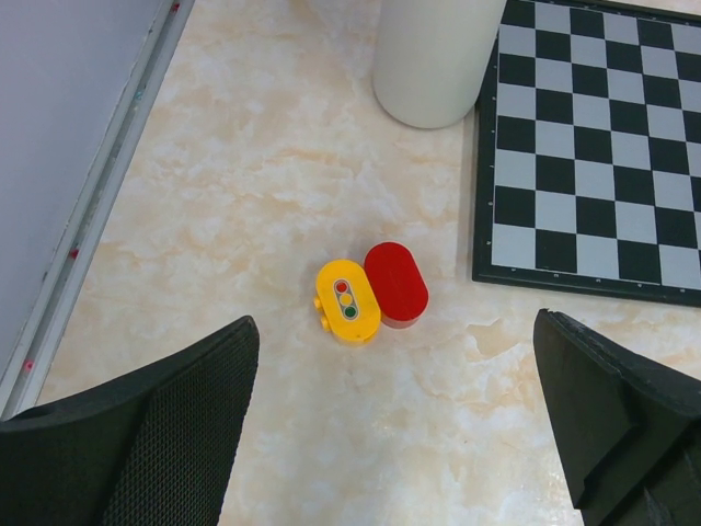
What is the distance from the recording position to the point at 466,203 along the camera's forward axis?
16.07 inches

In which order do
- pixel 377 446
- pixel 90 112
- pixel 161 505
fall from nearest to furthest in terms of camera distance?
pixel 161 505
pixel 377 446
pixel 90 112

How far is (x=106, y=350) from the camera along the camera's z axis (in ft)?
1.226

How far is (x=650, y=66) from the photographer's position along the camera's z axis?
16.92 inches

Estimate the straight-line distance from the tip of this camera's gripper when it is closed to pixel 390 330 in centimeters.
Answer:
22.9

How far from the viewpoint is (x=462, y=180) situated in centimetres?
41.5

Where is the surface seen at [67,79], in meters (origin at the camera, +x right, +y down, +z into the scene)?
(-0.229, -0.149, 0.409)

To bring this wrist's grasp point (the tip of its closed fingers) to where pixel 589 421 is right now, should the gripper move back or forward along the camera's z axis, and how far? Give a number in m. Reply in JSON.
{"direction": "back", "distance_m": 0.045}

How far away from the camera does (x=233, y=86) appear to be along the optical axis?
0.449 m

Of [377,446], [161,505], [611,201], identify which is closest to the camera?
[161,505]

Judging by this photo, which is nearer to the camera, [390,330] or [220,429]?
[220,429]

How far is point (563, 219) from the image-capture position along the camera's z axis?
14.97 inches

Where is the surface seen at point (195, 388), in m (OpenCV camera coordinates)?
(-0.033, 0.027, 0.107)

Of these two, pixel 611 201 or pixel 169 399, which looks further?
pixel 611 201

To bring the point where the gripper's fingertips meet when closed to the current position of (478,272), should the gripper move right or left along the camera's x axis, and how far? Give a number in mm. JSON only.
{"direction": "right", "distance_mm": 85}

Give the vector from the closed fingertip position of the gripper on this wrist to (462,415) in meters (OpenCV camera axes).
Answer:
(0.069, 0.097, 0.205)

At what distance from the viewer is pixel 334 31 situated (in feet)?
1.538

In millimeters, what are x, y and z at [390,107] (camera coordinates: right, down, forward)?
(36, -137, 418)

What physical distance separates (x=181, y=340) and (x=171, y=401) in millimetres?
296

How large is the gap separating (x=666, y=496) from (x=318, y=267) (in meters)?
0.331

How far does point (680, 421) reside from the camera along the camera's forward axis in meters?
0.068

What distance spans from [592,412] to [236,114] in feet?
1.340

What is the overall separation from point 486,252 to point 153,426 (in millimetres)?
321

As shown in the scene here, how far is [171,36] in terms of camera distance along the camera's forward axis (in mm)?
473

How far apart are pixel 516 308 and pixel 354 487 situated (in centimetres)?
18.6

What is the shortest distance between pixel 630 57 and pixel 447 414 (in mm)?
383

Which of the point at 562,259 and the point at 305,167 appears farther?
the point at 305,167
